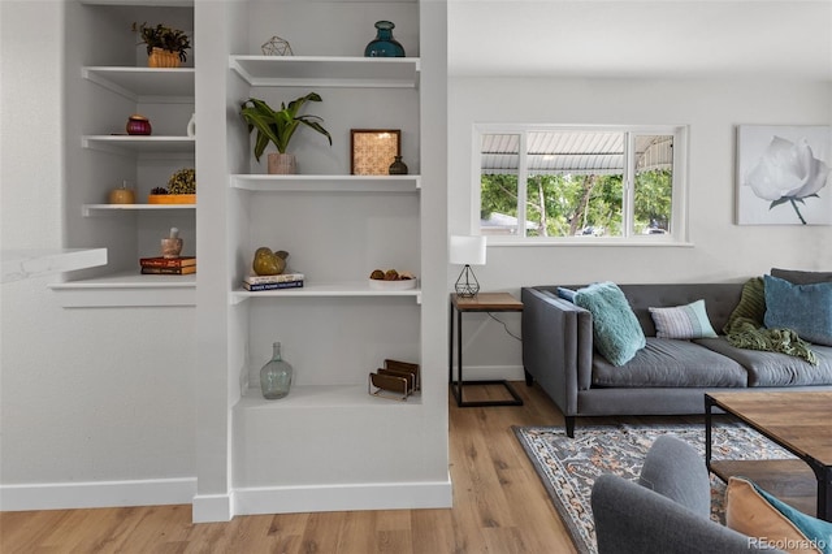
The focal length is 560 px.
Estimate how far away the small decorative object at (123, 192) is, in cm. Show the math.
Edge pixels: (108, 195), (134, 195)
Real size: about 12.3 cm
Apparent size = 134 - 108 = 26 px
Distance from the camera = focal length * real size / apparent size = 560 * 12.3 / 26 = 264.9 cm
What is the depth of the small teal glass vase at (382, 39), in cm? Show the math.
Edge pixels: (364, 51), (405, 51)
Real size: about 18.1 cm
Apparent size = 405 - 364 = 41 px
Distance from the camera = focal length * real size / apparent size = 560 * 18.1 / 41 = 247.2 cm
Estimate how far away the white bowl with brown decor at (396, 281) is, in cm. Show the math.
Edge pixels: (368, 279), (417, 279)
Real size: about 22.1 cm
Apparent size = 417 - 368 = 49 px
Distance from the camera = focal length * real size / apparent size = 560 * 22.1 / 49 = 252.6 cm
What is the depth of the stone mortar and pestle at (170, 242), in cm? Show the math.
Edge pixels: (173, 227), (173, 257)
Real size: about 14.8 cm
Apparent size = 257 - 227 = 30 px
Distance from the camera = focal length * real size / apparent size = 560 * 14.8 / 30 = 276.3 cm
